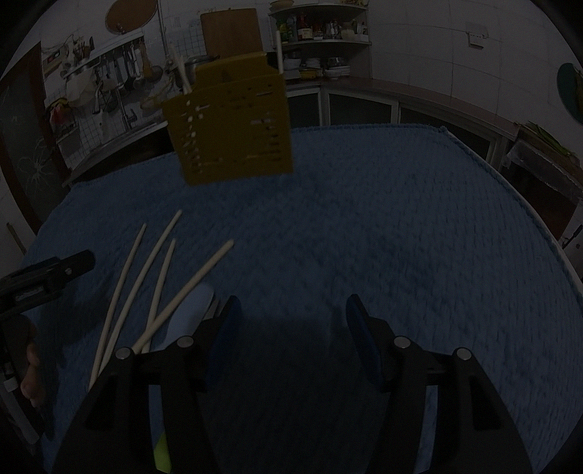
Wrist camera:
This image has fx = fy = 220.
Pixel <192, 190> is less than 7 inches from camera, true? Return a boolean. False
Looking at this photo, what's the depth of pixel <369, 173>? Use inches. 10.5 inches.
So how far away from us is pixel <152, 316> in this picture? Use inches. 5.7 inches.
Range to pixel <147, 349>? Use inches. 4.9 inches.
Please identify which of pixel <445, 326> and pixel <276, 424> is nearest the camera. Pixel <276, 424>.
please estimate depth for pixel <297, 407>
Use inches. 4.0 inches.
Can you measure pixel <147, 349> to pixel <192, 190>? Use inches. 8.5 inches.
